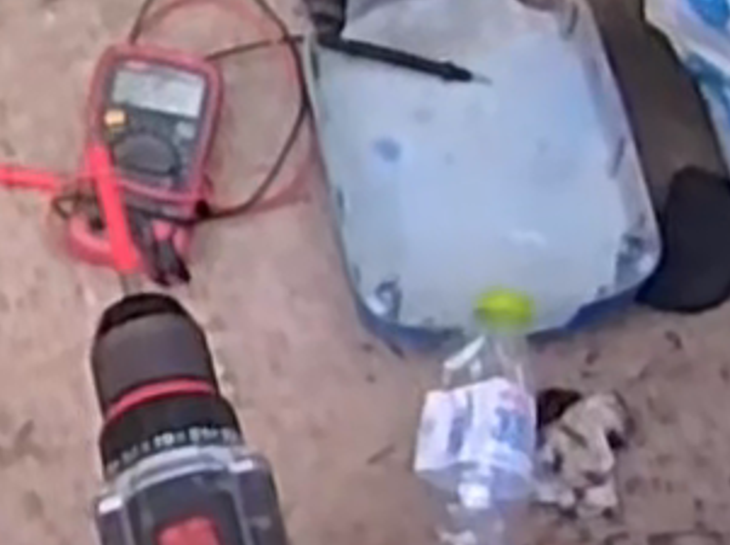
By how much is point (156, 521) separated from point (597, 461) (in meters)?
0.50

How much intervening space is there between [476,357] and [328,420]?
10.8cm

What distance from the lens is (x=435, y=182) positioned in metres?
1.05

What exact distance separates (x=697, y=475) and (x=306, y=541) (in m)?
0.23

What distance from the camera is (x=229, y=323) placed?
999 mm

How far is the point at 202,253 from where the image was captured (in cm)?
102.1

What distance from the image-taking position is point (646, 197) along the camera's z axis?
99.7cm

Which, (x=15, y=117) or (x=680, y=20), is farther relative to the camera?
(x=15, y=117)

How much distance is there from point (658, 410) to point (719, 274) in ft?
0.32

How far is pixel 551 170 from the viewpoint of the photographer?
3.472 feet

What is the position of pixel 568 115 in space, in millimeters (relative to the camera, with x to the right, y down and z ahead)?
(127, -98, 1066)

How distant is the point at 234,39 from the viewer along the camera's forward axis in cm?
107.7

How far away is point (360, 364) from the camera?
3.296 ft

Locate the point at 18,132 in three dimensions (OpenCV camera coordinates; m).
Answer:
(-0.218, -0.088, 1.058)

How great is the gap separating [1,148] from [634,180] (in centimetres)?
38.9

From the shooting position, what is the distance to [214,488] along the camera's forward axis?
505 millimetres

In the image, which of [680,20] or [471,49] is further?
[471,49]

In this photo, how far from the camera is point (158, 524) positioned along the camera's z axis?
0.49m

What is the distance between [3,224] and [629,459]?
402 mm

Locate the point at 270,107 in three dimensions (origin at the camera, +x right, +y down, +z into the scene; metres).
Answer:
(-0.059, -0.101, 1.044)
